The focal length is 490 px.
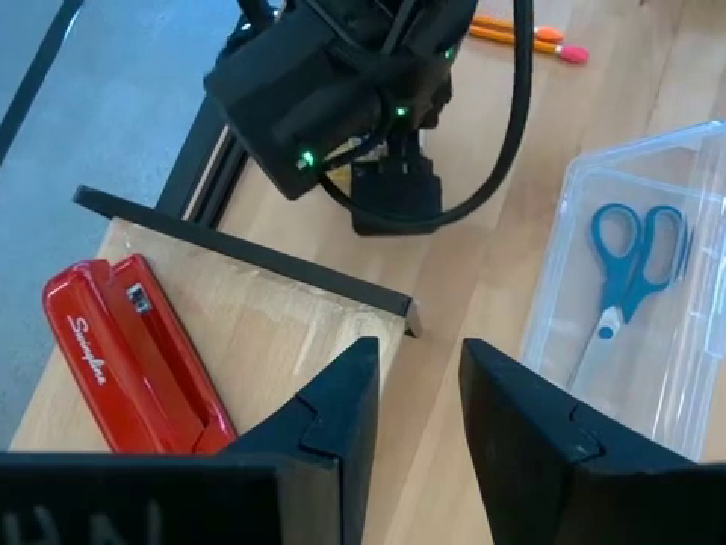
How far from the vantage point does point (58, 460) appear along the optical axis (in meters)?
0.04

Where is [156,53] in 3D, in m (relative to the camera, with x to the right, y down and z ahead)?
(-0.716, -0.759, 1.715)

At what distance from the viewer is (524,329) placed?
15.78 inches

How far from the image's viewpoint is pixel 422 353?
16.07 inches

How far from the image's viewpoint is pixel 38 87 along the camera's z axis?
1755mm

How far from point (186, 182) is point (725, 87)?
498 mm

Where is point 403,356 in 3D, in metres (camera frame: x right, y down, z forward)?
(0.034, 0.071, 0.410)

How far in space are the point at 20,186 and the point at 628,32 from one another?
6.083 feet

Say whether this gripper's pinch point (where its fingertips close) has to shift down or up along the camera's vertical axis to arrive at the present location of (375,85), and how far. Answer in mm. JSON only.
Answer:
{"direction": "up", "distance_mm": 101}

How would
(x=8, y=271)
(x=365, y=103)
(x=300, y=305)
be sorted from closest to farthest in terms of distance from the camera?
(x=365, y=103) < (x=300, y=305) < (x=8, y=271)

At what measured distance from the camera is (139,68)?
1.71m

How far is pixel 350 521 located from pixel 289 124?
17.1 centimetres

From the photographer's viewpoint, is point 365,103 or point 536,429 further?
point 365,103

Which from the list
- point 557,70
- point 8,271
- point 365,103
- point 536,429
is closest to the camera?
point 536,429

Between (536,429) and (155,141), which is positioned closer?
(536,429)

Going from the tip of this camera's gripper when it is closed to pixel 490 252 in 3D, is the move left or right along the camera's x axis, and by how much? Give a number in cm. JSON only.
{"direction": "right", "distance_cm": 9.7}

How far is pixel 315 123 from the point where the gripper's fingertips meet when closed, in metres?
0.14

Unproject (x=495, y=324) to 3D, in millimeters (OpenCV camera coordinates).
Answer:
(110, 44, 405)

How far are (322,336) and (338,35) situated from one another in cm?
15.2

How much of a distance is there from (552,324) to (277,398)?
0.793ft

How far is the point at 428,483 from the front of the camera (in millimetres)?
385

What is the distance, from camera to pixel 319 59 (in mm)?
205

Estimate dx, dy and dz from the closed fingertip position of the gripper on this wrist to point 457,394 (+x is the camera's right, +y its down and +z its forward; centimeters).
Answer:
(6.4, 7.9, 28.8)

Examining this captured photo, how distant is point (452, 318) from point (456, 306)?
1.1cm

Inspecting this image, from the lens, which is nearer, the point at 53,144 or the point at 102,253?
the point at 102,253

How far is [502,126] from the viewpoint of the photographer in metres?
0.44

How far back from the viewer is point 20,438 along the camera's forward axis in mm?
292
